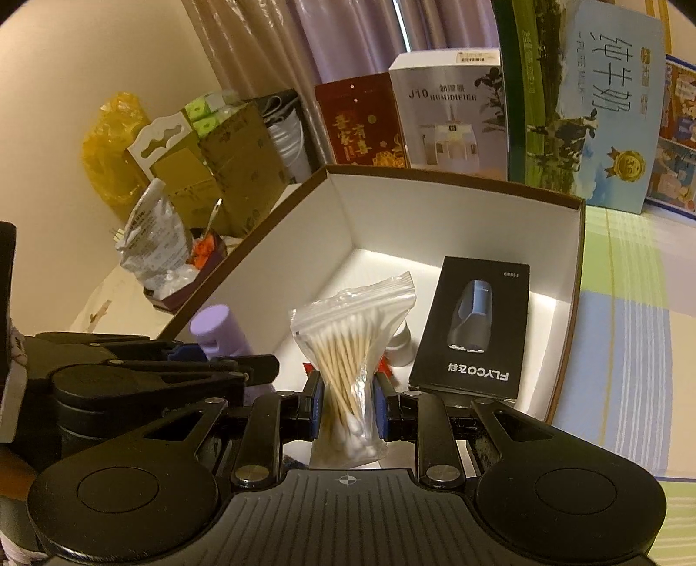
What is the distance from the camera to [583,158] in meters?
0.284

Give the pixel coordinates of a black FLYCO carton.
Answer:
[474,327]

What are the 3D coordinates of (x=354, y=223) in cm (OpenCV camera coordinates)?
(0.8, -8.6, 35.4)

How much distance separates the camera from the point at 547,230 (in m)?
0.220

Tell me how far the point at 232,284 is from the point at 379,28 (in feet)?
4.091

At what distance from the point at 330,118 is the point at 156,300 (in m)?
0.774

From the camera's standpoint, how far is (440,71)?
287 mm

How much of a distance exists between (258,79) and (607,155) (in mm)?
1622

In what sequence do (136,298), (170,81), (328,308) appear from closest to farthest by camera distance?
(328,308), (136,298), (170,81)

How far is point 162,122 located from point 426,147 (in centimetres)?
121.5

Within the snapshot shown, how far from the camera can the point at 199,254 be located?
0.911m

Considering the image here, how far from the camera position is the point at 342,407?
0.124 m

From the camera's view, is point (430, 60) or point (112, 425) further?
point (430, 60)

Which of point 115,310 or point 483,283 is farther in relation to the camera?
point 115,310

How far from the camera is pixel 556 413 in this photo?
207mm

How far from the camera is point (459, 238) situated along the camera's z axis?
285 mm

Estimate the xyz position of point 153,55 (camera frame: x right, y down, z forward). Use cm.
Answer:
(-96.1, -121.6, 104.0)

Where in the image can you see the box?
[581, 270]

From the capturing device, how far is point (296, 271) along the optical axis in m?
0.317
